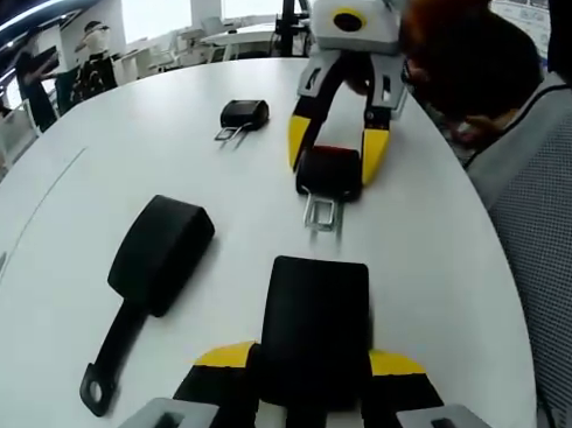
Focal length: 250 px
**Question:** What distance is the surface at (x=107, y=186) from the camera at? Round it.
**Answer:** 9 inches

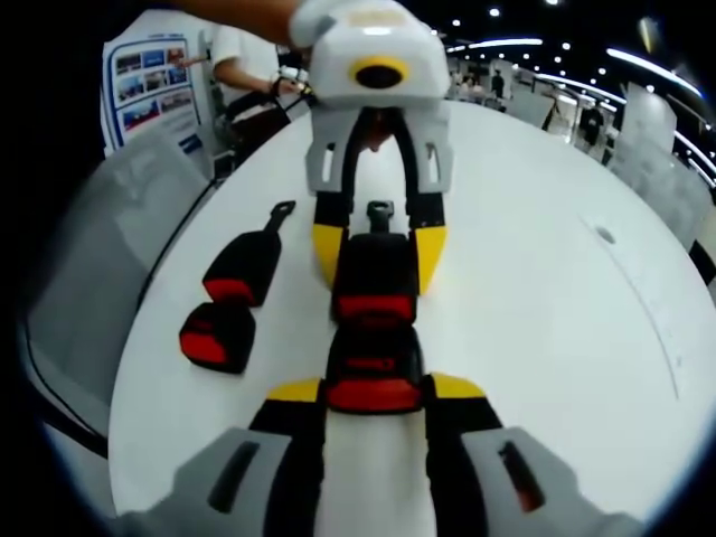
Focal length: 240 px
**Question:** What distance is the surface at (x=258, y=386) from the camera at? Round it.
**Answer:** 5 inches

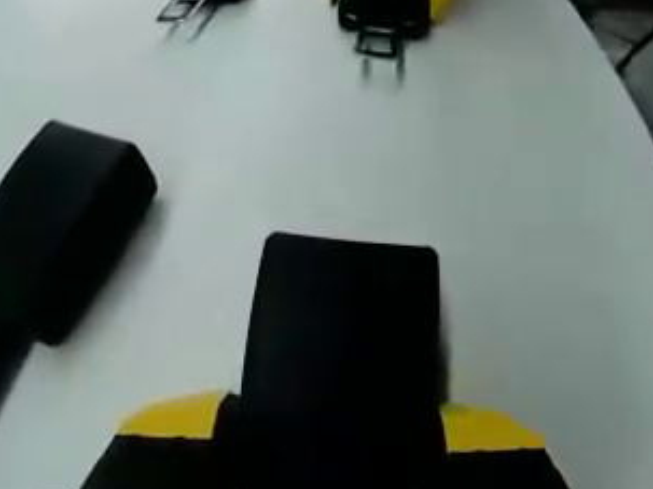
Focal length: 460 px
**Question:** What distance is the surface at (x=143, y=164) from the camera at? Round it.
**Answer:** 6 inches

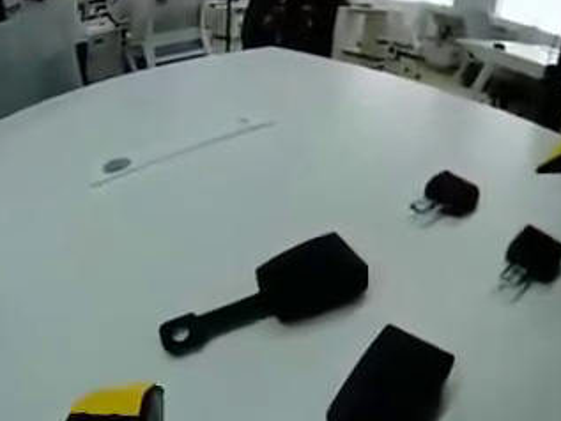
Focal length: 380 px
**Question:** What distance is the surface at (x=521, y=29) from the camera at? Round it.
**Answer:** 123 inches

